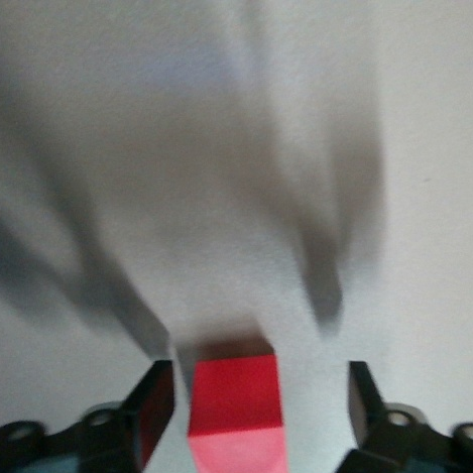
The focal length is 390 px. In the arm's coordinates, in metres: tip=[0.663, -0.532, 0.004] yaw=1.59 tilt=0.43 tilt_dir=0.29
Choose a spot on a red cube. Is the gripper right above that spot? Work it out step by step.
Red cube: at (235, 417)
Spot straight below the gripper: (261, 394)
Error right in the image ≈ -0.010 m
Error up in the image ≈ 0.011 m (measured parallel to the ground, though from here the point appears below the landing spot)
Image right, in the arm's axes = (cos(yaw), sin(yaw)) = (cos(1.59), sin(1.59)) = (-0.019, 1.000)
Image up, in the arm's axes = (-sin(yaw), cos(yaw)) = (-1.000, -0.019)
Move = error right × image right + error up × image up = -0.010 × (-0.019, 1.000) + 0.011 × (-1.000, -0.019) = (-0.011, -0.010) m
Target = tip + move = (0.663, -0.532) + (-0.011, -0.010) = (0.652, -0.542) m
Distance to move = √((-0.011)² + (-0.010)²) = 0.015 m
Lined up (within 0.02 m)? 0.015 < 0.02, so yes
